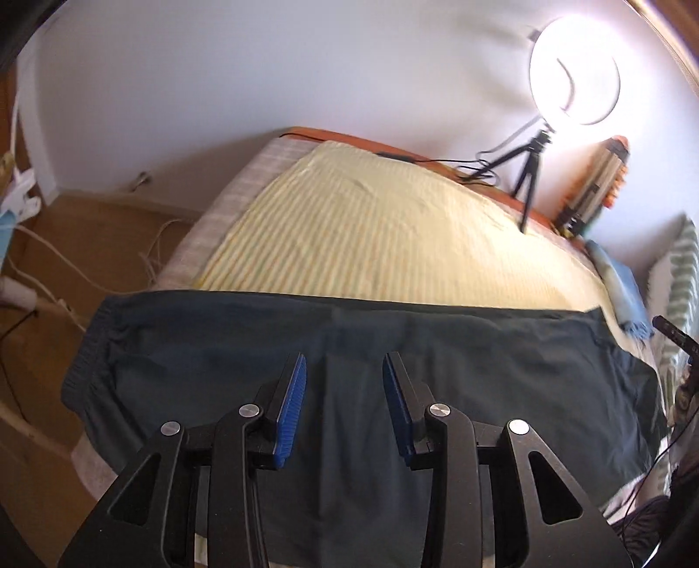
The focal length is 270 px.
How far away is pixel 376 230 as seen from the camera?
0.298m

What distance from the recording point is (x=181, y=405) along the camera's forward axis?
145 millimetres

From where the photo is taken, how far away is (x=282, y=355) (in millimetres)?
184

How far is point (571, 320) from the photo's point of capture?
266mm

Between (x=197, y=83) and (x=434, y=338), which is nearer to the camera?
(x=434, y=338)

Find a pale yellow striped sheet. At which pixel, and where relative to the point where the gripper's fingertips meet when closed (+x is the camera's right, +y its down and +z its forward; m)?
[371,227], offset (0.033, -0.104, 0.169)

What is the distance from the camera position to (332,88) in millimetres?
403

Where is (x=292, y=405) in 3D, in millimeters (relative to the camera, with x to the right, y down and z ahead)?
(-17, 39, 83)

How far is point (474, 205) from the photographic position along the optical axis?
396mm

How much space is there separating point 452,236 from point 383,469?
0.924 ft

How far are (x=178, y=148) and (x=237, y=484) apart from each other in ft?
2.372

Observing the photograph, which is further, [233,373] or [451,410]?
[233,373]

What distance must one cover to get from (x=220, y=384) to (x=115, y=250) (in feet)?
2.318

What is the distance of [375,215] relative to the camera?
1.037ft

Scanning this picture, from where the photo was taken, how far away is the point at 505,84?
318 millimetres

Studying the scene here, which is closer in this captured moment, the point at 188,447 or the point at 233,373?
the point at 188,447

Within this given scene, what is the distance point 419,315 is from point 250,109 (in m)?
0.517

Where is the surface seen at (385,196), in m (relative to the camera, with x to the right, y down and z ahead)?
(0.057, -0.124, 0.345)
